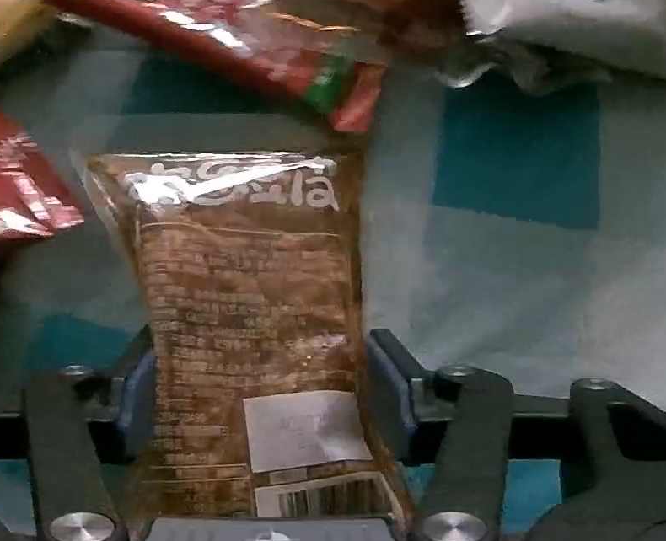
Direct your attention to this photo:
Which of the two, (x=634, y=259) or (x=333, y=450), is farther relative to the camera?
(x=634, y=259)

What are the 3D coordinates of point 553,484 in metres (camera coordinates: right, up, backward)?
(0.060, -0.059, -0.157)

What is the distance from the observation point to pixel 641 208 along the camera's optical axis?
181mm

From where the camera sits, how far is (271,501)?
123 mm

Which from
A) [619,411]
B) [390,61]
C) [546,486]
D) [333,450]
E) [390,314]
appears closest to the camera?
[619,411]

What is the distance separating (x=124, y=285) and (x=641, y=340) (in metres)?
0.156

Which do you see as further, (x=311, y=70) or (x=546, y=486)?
(x=311, y=70)

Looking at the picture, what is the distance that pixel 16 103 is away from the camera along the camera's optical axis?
213 millimetres

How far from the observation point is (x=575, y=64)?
0.610 feet

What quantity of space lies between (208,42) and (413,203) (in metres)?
0.079

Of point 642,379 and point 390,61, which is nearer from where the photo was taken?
point 642,379

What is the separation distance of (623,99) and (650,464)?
163 millimetres

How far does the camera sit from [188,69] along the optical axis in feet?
0.692

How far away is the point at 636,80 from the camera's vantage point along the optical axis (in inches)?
7.78

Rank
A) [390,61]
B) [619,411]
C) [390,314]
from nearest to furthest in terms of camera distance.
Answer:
[619,411] < [390,314] < [390,61]

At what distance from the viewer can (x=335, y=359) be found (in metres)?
0.136

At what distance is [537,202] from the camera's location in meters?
0.184

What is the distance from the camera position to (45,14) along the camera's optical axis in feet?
0.661

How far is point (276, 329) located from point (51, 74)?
153 mm

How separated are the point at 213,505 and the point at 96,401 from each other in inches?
1.61

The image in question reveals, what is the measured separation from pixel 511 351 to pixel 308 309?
0.065 metres

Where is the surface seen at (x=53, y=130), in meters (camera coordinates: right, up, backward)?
(-0.101, 0.049, -0.207)

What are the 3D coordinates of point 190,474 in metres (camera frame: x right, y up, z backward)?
(-0.029, -0.043, -0.123)
